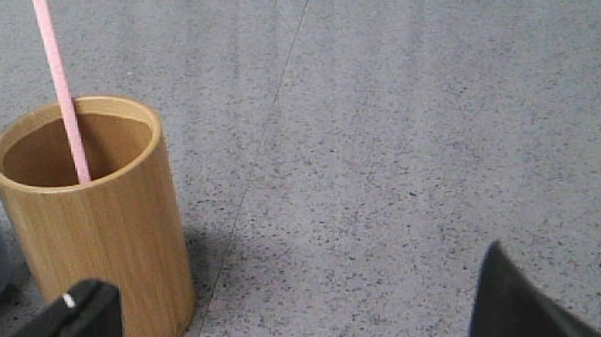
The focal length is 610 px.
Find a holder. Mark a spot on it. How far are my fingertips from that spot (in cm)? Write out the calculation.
Where the fingertips would meet: at (296, 319), depth ≈ 11.7 cm
Holder: at (104, 227), depth ≈ 28.4 cm
Ahead = object depth − fingertip depth = 28.4 − 11.7 = 16.7 cm
Right of the fingertips ≈ -8.4 cm
Down from the fingertips ≈ 0.4 cm
Distance = √(ahead² + right² + down²) = √(16.7² + (-8.4)² + 0.4²) = 18.7 cm
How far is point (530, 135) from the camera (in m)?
0.497
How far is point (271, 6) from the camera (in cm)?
73.2
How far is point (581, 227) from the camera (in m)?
0.411
